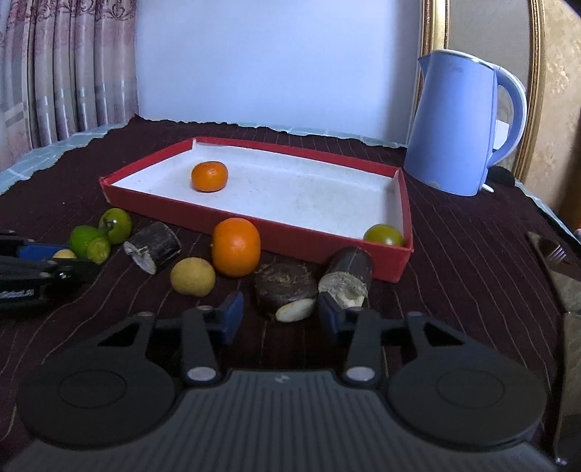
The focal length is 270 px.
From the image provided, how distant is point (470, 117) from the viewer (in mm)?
316

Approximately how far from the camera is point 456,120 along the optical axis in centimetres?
32.8

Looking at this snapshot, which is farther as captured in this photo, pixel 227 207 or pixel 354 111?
pixel 354 111

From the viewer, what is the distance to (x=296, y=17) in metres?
0.706

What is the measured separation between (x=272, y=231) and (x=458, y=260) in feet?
0.594

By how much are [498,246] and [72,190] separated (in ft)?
1.904

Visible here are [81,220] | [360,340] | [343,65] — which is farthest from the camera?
[343,65]

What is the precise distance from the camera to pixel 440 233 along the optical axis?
261 millimetres

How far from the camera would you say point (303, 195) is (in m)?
0.314

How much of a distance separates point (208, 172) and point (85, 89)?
102.8 centimetres

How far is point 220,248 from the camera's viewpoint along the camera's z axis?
18.0cm

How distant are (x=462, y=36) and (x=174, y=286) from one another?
2.862 feet

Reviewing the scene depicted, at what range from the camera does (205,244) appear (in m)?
0.228

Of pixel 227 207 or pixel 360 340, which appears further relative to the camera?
pixel 227 207

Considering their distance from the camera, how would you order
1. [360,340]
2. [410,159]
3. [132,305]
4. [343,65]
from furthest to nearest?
[343,65] > [410,159] > [132,305] > [360,340]

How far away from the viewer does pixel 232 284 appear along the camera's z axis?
18.8cm

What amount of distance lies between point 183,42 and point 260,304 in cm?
116.9

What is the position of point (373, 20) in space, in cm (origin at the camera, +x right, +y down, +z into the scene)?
(28.9, -66.8, 62.5)

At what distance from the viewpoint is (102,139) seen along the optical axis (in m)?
0.572

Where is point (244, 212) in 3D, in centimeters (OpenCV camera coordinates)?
(-3.8, -1.9, 27.6)

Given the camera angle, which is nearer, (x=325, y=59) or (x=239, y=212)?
(x=239, y=212)

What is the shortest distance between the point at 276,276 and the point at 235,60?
978 mm

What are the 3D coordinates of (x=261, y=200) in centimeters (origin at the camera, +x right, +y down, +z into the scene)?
(-2.3, -3.5, 30.1)
